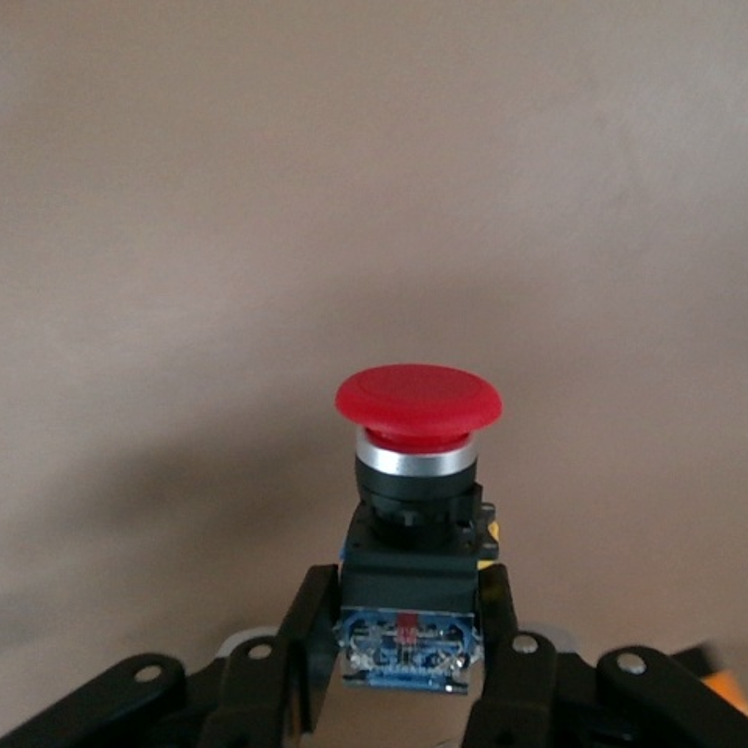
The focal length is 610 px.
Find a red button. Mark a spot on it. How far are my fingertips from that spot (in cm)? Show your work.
Where the fingertips would meet: pixel (406, 596), depth ≈ 16.4 cm
Red button: pixel (413, 405), depth ≈ 13.5 cm
Ahead = object depth - fingertip depth = 13.5 - 16.4 = -2.9 cm
Right of the fingertips ≈ 0.4 cm
Down from the fingertips ≈ -5.3 cm
Distance = sqrt(ahead^2 + right^2 + down^2) = sqrt((-2.9)^2 + 0.4^2 + (-5.3)^2) = 6.1 cm
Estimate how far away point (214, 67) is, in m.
0.367
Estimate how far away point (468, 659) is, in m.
0.145
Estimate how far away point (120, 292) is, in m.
0.405
